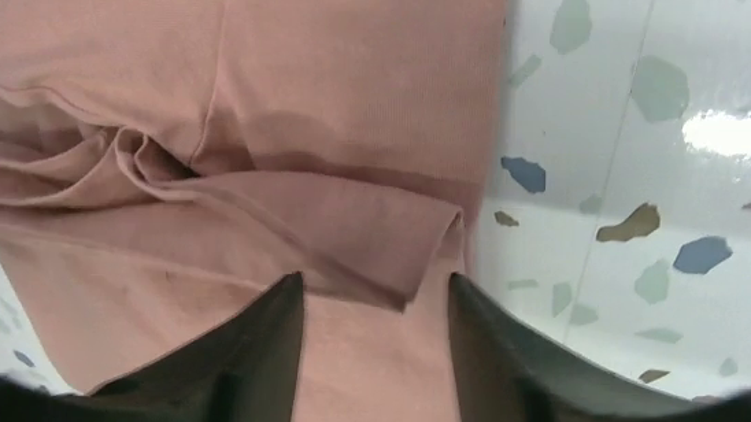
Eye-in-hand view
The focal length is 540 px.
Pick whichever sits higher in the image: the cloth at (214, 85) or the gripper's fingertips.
In the image, the cloth at (214, 85) appears higher than the gripper's fingertips.
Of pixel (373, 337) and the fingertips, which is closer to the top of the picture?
The fingertips are nearer the top of the picture than pixel (373, 337).
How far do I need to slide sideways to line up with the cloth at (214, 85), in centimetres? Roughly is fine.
Maybe 5 centimetres to the left.
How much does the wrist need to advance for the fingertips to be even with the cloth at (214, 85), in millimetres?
59 millimetres in the pointing direction.
